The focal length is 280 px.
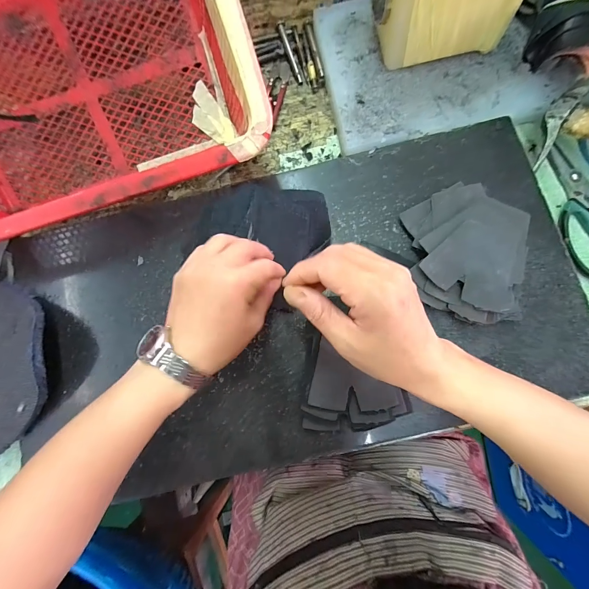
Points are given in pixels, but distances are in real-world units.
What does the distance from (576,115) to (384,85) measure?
204 millimetres

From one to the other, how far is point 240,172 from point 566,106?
0.367m

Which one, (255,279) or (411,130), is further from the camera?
(411,130)

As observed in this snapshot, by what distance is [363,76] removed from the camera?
33.8cm

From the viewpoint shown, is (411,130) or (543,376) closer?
(543,376)

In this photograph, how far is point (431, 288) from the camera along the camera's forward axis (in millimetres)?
278

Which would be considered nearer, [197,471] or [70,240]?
[197,471]

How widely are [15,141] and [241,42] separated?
12.85 inches

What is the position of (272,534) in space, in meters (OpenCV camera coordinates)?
(-0.025, 0.271, 0.320)

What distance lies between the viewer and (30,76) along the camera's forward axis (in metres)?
0.339

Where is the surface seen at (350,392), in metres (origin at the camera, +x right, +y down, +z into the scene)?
(0.053, 0.093, 0.269)

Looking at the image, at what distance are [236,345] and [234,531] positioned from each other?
0.333 metres

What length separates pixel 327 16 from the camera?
0.353 metres

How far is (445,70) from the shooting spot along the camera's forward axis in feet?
1.084

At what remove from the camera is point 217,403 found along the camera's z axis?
0.959ft

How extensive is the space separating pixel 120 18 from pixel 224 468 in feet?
1.678

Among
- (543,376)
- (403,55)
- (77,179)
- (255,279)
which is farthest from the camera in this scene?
(77,179)

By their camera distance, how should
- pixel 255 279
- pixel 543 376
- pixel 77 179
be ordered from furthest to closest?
pixel 77 179 → pixel 543 376 → pixel 255 279

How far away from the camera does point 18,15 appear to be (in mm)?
321

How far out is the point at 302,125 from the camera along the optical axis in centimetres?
36.9

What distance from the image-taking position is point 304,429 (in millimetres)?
279

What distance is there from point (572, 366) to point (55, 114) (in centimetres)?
64.0

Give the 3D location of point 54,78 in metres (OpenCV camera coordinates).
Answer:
(-0.290, -0.261, 0.342)
